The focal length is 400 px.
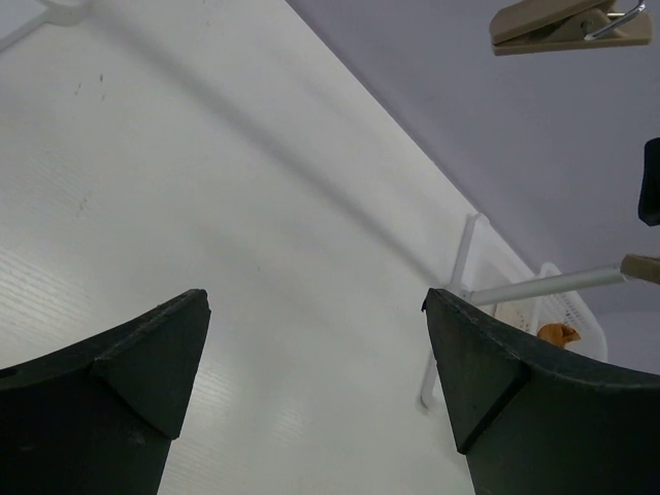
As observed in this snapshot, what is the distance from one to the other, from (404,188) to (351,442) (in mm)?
382

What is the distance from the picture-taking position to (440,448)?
578mm

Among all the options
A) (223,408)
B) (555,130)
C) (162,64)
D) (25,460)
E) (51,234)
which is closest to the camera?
(25,460)

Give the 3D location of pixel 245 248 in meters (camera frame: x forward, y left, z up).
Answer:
(0.448, 0.096, 0.006)

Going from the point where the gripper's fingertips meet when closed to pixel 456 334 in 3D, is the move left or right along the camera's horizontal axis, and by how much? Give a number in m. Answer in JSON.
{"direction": "right", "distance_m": 0.041}

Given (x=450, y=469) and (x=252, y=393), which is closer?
(x=252, y=393)

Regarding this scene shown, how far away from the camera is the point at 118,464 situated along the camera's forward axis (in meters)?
0.088

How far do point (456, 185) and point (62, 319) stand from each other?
650 millimetres

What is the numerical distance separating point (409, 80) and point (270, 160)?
0.895 ft

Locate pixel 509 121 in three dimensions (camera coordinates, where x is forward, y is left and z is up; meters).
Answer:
(0.612, -0.270, 0.202)

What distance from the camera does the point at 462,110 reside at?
0.625 metres

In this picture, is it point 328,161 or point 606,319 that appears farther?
point 606,319

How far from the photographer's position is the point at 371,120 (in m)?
0.631

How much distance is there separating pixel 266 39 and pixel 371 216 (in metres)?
0.276

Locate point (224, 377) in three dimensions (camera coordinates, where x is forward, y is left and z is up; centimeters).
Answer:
(40.3, 10.9, -12.5)

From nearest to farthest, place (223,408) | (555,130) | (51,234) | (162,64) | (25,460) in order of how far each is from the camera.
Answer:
(25,460), (51,234), (223,408), (162,64), (555,130)

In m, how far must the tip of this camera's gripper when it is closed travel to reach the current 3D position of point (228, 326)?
0.292

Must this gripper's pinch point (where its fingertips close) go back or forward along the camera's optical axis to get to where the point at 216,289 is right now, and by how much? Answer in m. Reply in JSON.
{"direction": "forward", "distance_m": 0.267}

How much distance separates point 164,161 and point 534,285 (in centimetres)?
48.0

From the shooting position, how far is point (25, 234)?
32.4 cm

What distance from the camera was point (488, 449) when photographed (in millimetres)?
94

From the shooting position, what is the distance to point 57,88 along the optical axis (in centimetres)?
36.1

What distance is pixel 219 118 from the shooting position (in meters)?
0.460

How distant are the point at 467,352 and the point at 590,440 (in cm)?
4.8

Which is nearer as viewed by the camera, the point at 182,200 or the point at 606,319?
the point at 182,200

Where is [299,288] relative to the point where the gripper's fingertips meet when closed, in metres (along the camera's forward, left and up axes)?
(0.333, 0.034, -0.025)

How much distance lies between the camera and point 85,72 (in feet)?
1.242
